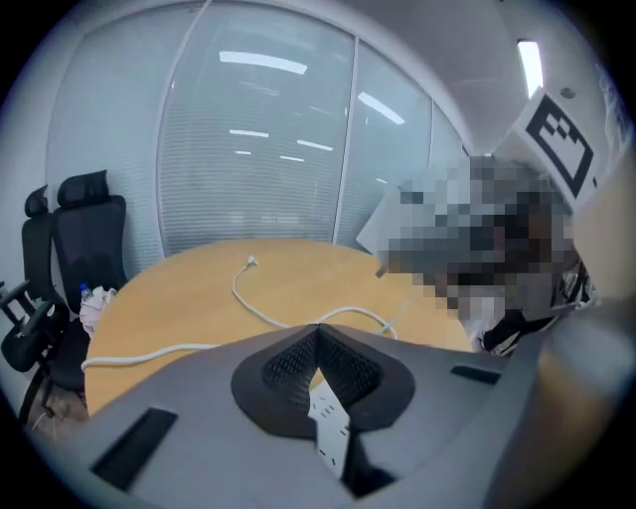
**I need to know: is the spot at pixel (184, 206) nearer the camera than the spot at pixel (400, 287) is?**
no

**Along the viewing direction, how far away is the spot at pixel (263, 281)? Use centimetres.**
40.4

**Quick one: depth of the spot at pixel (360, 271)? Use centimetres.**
54.7

